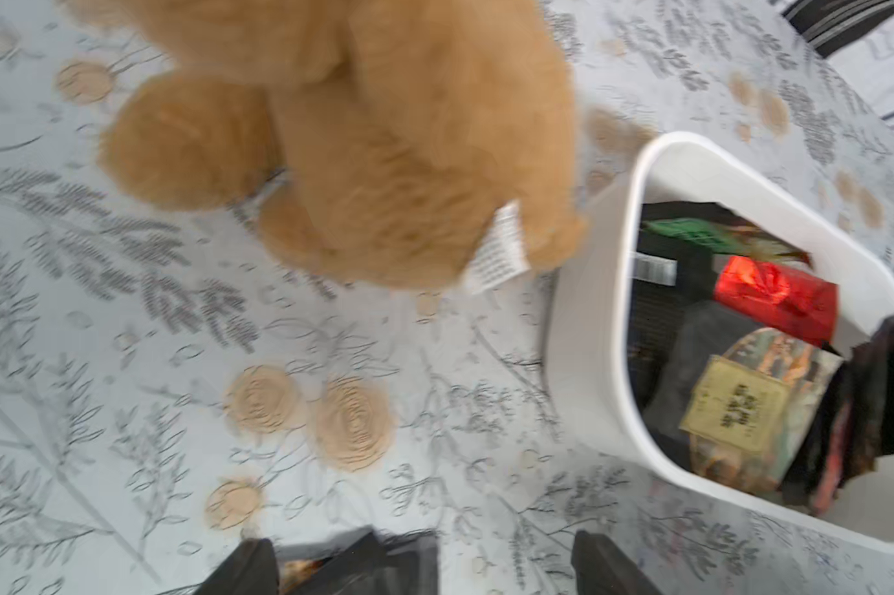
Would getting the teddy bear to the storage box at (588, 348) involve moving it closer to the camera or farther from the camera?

farther

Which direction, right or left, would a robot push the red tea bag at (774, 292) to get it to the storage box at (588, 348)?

left

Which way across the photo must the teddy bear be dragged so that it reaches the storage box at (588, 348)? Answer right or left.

right

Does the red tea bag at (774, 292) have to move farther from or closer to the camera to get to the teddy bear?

closer

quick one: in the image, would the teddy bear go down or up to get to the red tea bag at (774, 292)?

down

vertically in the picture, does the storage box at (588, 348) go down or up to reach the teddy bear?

up

